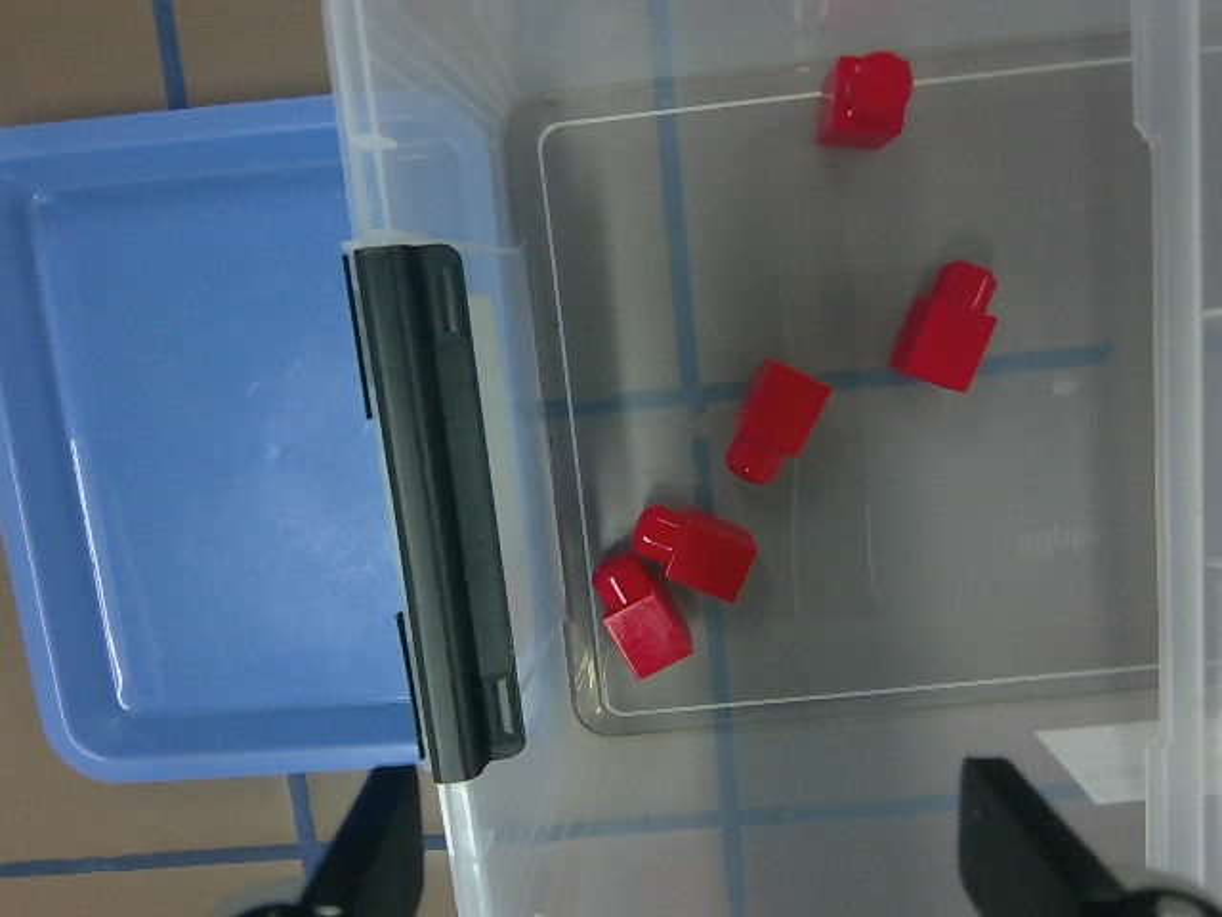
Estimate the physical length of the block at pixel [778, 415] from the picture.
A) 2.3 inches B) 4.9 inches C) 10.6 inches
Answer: A
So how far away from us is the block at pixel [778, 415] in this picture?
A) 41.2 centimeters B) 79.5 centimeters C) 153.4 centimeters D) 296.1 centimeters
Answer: A
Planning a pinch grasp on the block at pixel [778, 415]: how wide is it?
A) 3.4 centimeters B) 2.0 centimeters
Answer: A
